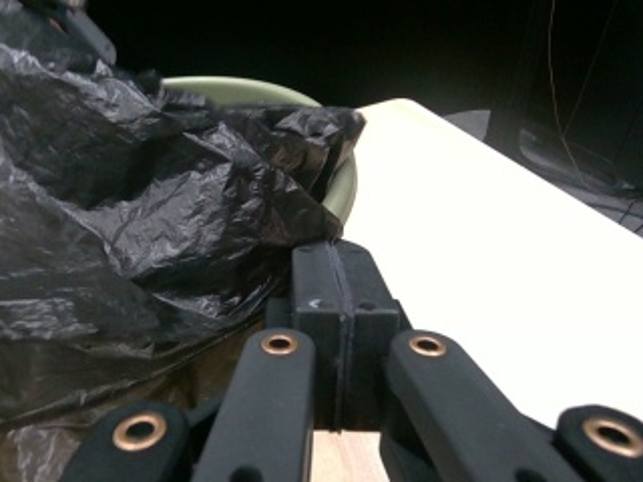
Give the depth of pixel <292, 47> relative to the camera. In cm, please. 118.5 cm
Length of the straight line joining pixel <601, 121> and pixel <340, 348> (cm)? 170.9 cm
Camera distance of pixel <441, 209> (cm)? 47.6 cm
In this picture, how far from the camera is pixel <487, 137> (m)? 1.688 m
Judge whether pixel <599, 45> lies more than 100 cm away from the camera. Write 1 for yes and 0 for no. 1
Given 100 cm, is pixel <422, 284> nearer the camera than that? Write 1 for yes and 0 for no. 1
